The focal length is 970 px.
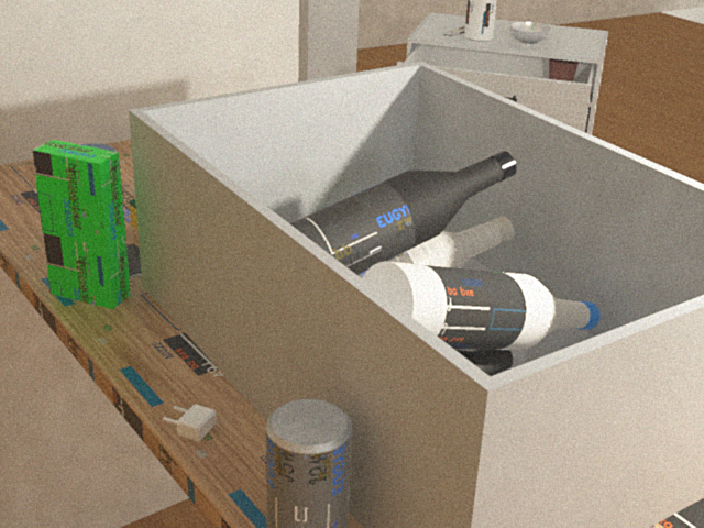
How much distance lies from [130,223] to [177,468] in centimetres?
50.1

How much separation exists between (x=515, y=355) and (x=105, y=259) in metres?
0.461

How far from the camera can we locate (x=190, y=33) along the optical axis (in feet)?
5.119

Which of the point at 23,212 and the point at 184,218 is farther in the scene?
the point at 23,212

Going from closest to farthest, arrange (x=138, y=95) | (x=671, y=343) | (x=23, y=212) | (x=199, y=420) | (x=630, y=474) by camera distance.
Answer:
(x=671, y=343) → (x=630, y=474) → (x=199, y=420) → (x=23, y=212) → (x=138, y=95)

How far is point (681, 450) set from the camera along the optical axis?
803 mm

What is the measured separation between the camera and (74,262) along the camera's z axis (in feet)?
3.604

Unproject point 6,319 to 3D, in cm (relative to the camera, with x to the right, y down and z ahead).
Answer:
(-56.1, 9.0, 157.4)

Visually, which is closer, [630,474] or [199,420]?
[630,474]

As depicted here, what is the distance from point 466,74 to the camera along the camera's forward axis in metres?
2.566

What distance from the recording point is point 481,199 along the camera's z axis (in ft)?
3.946

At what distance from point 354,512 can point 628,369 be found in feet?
0.879

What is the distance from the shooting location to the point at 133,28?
1.499 metres

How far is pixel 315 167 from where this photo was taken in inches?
47.89

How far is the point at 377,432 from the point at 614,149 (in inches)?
17.05

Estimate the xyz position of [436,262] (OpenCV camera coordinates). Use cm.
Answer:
(9.1, -0.2, 105.3)

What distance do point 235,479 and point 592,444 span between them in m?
0.322

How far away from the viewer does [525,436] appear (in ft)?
2.185

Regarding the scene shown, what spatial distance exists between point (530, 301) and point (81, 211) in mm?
494

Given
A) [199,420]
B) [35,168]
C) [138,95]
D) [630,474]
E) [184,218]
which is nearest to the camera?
[630,474]

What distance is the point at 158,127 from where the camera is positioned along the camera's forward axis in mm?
1013

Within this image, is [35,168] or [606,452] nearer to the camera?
[606,452]

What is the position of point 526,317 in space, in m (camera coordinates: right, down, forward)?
(0.166, 0.051, 0.923)
